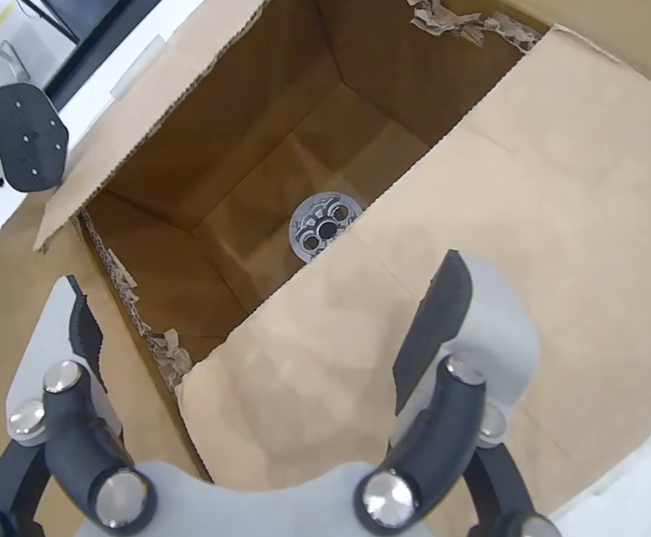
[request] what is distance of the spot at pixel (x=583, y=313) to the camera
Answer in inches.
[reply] That's 4.9 inches.
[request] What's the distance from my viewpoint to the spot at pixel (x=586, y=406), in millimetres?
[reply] It's 120 millimetres away.
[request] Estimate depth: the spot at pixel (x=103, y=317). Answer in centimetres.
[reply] I'd say 18.1 centimetres.
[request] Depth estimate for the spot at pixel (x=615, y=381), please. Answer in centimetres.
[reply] 11.9 centimetres from the camera.
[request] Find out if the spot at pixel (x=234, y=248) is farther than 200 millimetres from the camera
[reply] Yep
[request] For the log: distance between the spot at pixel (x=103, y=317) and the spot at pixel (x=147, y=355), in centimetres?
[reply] roughly 3.5 centimetres
